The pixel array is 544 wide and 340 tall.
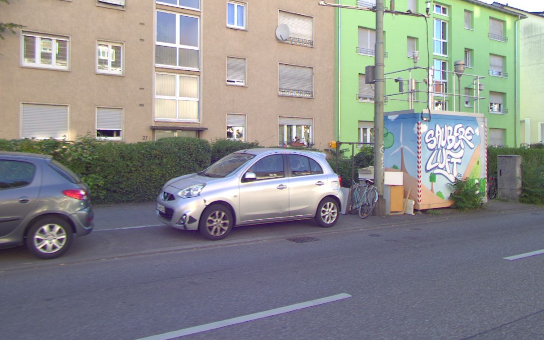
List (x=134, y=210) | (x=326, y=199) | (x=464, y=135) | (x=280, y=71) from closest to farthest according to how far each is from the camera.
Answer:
(x=326, y=199)
(x=134, y=210)
(x=464, y=135)
(x=280, y=71)

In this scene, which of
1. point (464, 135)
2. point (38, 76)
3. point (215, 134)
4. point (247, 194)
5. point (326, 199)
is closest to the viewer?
point (247, 194)

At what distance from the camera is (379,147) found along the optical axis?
9.59 meters

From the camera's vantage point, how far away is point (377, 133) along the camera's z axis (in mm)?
9527

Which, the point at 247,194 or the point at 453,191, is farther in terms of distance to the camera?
the point at 453,191

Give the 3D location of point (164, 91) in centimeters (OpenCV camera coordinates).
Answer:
(-574, -402, 2113)

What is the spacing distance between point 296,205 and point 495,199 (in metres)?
7.54

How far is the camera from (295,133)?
2256 cm

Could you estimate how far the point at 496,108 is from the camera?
31.9 meters

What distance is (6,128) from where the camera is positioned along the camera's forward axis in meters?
15.0

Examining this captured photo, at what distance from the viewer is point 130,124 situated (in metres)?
17.3

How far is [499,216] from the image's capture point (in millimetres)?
9192

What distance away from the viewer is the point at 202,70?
745 inches

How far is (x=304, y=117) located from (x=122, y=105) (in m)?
9.79

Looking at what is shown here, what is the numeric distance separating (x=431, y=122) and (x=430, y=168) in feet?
3.60

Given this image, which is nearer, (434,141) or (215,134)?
(434,141)

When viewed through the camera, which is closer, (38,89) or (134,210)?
(134,210)

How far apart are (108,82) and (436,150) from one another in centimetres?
1319

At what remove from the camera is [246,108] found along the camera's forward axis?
20.3 metres

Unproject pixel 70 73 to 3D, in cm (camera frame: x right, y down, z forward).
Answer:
(-821, -378, 1594)

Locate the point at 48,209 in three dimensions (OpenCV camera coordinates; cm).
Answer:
(-320, 53, 571)

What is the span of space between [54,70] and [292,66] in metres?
11.7

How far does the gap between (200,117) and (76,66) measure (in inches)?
225
